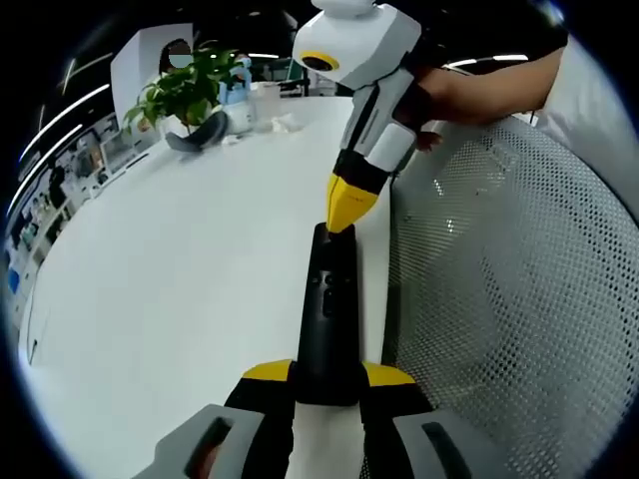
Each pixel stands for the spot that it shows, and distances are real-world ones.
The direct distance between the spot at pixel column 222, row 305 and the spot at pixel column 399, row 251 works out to 169mm.
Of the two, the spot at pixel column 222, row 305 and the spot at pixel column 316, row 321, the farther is the spot at pixel column 222, row 305.
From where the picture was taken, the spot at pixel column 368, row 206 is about 138mm away.
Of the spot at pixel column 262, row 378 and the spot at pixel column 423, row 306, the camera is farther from the spot at pixel column 423, row 306.
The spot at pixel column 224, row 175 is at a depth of 298mm.
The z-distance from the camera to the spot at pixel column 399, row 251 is 202mm.
